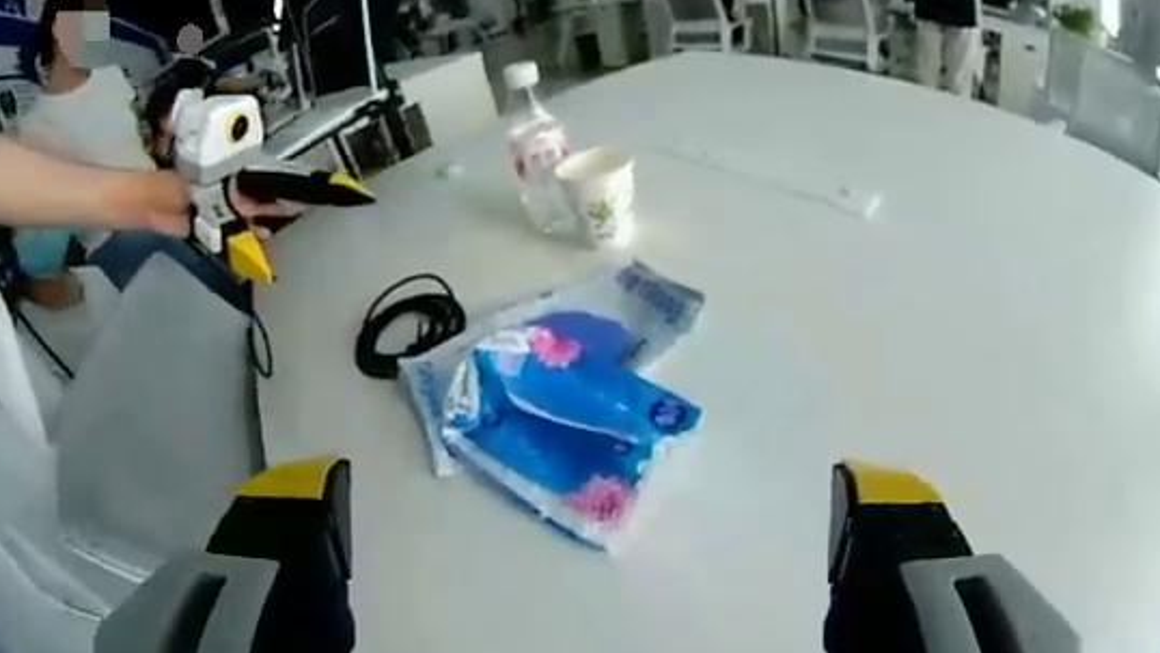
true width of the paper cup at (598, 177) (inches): 2.4
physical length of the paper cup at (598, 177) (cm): 9.6
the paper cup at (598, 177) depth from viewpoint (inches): 15.2
